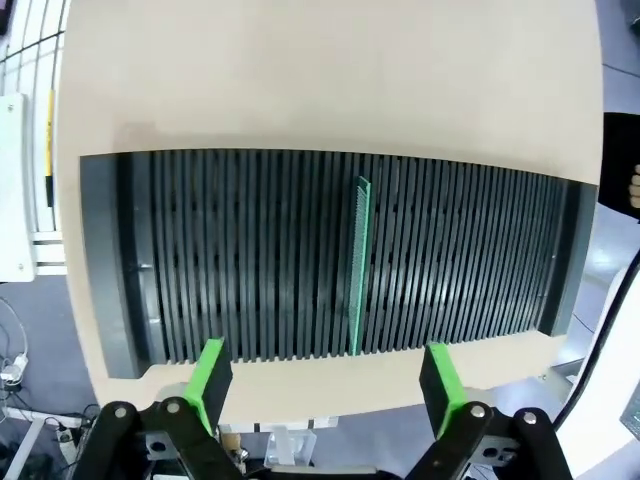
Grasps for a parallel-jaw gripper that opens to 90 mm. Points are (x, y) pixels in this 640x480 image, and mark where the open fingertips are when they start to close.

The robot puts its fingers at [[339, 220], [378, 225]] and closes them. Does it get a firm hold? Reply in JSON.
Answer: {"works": true}

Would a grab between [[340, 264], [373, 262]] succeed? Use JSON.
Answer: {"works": true}

